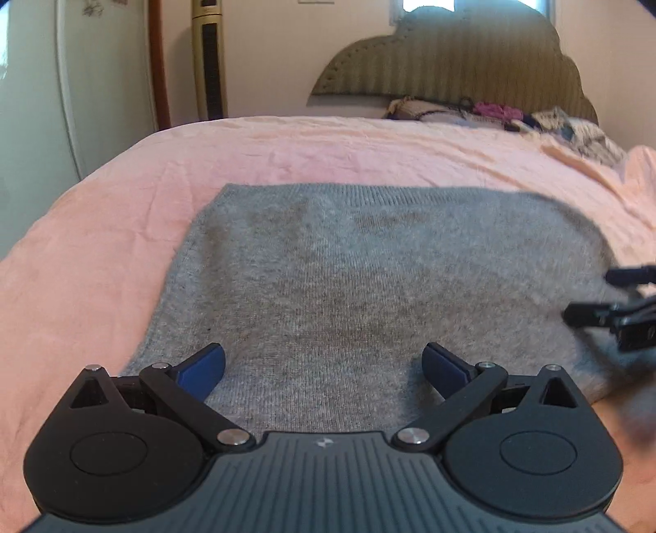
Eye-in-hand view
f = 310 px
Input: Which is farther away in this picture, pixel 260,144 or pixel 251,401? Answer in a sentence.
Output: I'd go with pixel 260,144.
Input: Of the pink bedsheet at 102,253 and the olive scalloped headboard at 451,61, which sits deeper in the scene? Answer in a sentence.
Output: The more distant is the olive scalloped headboard.
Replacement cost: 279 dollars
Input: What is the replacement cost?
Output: 279 dollars
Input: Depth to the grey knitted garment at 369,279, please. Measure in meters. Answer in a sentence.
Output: That's 0.186 meters.
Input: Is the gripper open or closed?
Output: It's open
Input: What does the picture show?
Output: An open black gripper is in front of a grey knitted item spread on pink bedding, with a curved headboard behind and part of another black gripper at the right.
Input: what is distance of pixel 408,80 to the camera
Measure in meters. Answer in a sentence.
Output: The camera is 1.278 meters from pixel 408,80.
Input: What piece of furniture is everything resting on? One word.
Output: Bed
